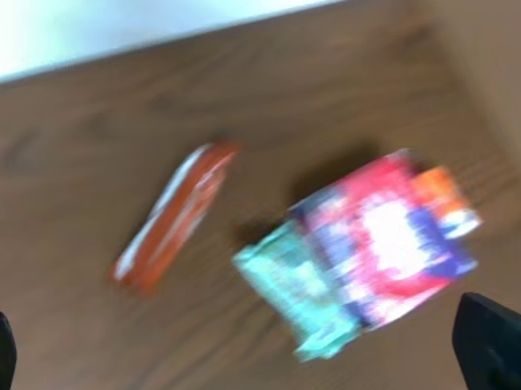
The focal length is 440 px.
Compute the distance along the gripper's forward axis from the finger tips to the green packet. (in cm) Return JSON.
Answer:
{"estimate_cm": 25.8}
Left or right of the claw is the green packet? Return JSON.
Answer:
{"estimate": "right"}
